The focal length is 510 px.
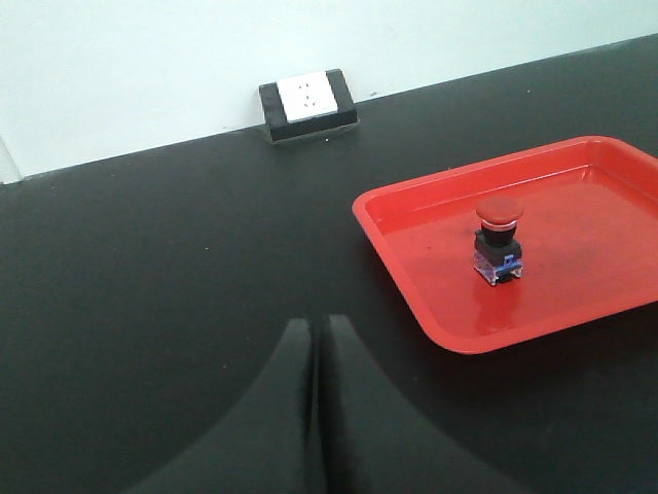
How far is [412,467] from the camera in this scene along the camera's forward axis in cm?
6.3

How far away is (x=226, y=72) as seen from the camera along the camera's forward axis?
0.841 m

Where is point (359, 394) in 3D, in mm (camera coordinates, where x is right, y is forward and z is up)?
(7, 83, -28)

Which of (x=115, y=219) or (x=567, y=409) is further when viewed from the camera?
(x=115, y=219)

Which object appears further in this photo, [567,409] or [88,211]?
[88,211]

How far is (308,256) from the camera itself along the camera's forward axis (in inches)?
21.69

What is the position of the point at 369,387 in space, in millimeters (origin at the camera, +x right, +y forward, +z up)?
(8, 86, -27)

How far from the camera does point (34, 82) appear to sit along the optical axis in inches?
30.91

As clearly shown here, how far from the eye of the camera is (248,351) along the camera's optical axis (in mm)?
451

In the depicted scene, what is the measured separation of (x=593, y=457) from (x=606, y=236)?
0.799 feet

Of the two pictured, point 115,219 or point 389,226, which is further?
point 115,219

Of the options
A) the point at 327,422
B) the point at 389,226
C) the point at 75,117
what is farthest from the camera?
the point at 75,117

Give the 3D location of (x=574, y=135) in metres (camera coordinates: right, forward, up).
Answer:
(0.344, 0.694, 0.121)

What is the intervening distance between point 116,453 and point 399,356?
23.0 centimetres

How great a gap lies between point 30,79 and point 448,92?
26.61 inches

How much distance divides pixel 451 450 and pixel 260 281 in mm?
466

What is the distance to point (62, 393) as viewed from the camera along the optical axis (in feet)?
1.452

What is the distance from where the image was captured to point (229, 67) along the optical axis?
83.8 centimetres

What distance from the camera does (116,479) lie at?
36.9 centimetres

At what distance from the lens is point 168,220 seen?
665 millimetres

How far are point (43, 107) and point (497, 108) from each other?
0.713 m

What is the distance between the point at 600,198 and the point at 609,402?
271 mm

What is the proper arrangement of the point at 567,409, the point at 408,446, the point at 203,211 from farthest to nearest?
the point at 203,211 > the point at 567,409 > the point at 408,446
